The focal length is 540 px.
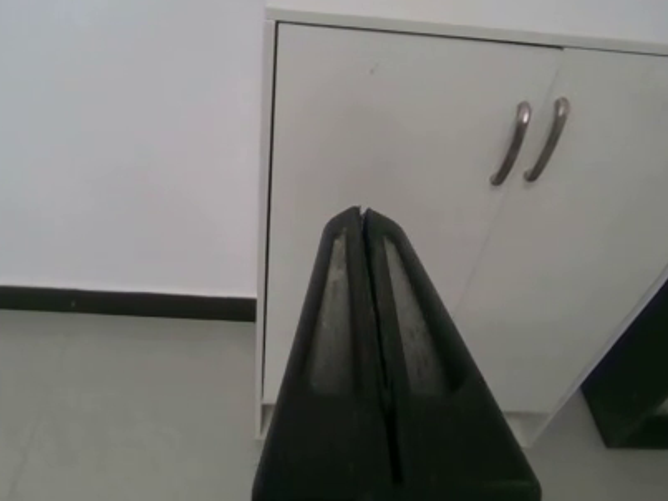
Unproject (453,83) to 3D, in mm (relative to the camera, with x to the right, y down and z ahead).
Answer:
(80, -112, 364)

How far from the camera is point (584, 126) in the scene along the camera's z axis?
400mm

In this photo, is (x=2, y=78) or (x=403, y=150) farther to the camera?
(x=2, y=78)

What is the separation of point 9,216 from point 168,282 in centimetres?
23.1

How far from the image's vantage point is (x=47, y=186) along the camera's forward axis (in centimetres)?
67.7

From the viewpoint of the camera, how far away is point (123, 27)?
21.46 inches

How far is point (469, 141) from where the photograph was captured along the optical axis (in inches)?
15.66

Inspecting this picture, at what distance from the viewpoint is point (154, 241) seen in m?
0.749

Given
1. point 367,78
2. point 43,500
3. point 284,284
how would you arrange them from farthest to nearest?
point 43,500 → point 284,284 → point 367,78

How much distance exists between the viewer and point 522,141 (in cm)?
38.7

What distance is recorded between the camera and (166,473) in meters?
0.701

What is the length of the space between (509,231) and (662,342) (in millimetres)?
362

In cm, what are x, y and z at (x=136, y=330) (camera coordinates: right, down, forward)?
(-30.7, 12.5, 83.4)

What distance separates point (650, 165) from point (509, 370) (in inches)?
11.45

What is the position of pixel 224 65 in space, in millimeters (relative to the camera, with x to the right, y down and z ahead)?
(-118, -198, 576)

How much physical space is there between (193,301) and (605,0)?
2.158ft

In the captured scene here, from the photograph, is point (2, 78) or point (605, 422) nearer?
point (2, 78)

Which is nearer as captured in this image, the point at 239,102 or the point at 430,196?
the point at 430,196

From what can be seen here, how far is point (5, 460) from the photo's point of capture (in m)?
0.685

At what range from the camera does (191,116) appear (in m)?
0.618

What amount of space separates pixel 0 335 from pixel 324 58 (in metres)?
0.719

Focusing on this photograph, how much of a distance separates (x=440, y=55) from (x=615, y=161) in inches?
7.02

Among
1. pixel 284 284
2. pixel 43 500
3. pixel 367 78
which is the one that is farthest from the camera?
pixel 43 500
